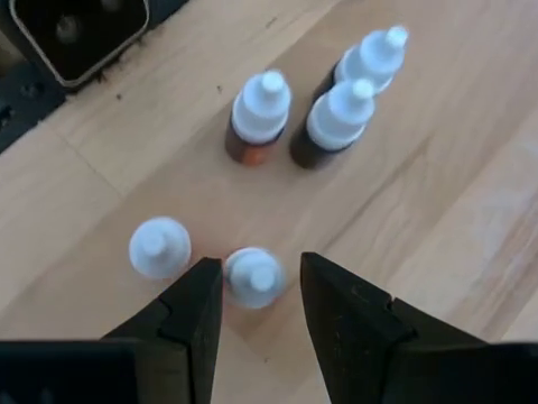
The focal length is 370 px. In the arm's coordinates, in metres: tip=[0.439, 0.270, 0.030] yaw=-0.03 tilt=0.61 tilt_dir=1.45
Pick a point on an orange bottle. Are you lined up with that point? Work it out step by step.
Orange bottle: pixel (254, 278)
Where the gripper would land if it went straight down: (259, 267)
Error right in the picture ≈ -0.002 m
Error up in the picture ≈ -0.003 m
Picture right, in the arm's axes = (cos(yaw), sin(yaw)) = (cos(-0.03), sin(-0.03)) = (1.000, -0.030)
Picture up, in the arm's axes = (-sin(yaw), cos(yaw)) = (0.030, 1.000)
Move = error right × picture right + error up × picture up = -0.002 × (1.000, -0.030) + (-0.003) × (0.030, 1.000) = (-0.002, -0.003) m
Goal = tip + move = (0.439, 0.270) + (-0.002, -0.003) = (0.437, 0.267) m
Length of the move = √((-0.002)² + (-0.003)²) = 0.004 m
Lined up (within 0.02 m)? 0.004 < 0.02, so yes
